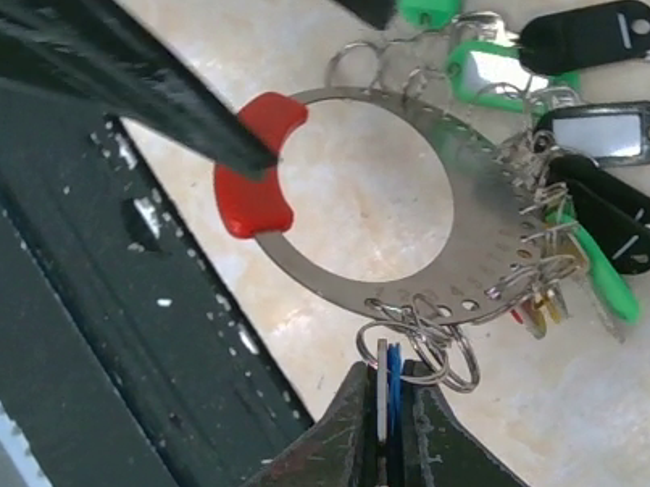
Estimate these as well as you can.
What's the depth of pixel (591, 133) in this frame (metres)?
0.241 metres
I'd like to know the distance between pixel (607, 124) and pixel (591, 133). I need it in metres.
0.006 metres
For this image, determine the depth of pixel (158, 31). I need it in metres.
0.297 metres
